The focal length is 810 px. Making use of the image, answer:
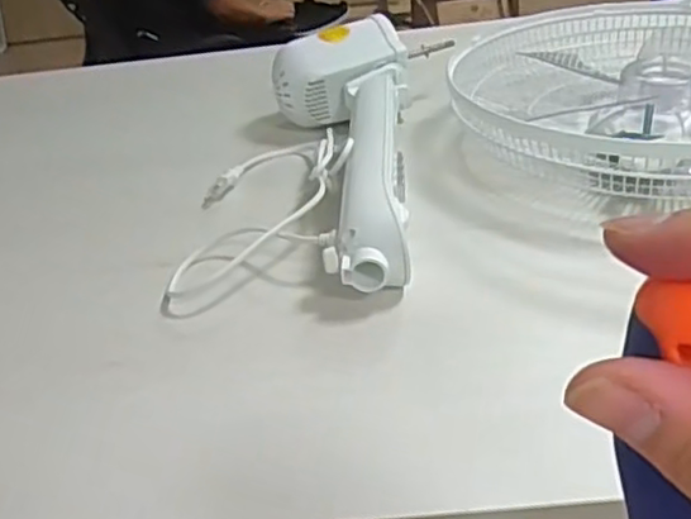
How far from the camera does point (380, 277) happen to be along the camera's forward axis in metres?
0.648

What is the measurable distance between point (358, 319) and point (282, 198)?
29.4cm

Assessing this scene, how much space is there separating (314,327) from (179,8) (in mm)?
1671

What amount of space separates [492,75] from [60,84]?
71.4 centimetres

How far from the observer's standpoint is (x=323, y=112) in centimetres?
95.4

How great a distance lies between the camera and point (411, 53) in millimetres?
1018

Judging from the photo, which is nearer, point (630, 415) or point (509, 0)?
point (630, 415)

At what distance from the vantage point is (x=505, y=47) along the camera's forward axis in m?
0.972

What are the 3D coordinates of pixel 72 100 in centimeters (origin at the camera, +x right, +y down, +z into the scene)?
(-42.6, -24.8, 125.9)

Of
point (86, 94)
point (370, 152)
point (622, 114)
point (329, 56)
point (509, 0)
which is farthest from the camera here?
point (509, 0)

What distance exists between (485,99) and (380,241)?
0.335 metres

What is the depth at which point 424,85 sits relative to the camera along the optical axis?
102.7 cm

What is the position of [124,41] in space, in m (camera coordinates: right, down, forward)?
(-0.588, -0.581, 2.147)

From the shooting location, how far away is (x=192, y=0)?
2120 millimetres

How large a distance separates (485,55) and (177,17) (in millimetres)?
1363

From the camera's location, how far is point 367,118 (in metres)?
0.810

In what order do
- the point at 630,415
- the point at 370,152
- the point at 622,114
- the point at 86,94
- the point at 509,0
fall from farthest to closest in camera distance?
1. the point at 509,0
2. the point at 86,94
3. the point at 622,114
4. the point at 370,152
5. the point at 630,415

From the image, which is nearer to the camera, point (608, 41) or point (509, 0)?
point (608, 41)

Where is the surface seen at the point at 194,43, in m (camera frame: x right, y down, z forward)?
(-0.404, -0.577, 2.161)

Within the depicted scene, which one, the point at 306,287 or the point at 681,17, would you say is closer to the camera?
the point at 306,287

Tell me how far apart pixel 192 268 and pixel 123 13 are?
1.625 meters

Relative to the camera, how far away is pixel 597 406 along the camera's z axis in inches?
6.01

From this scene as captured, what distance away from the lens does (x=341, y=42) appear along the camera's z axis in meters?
0.953
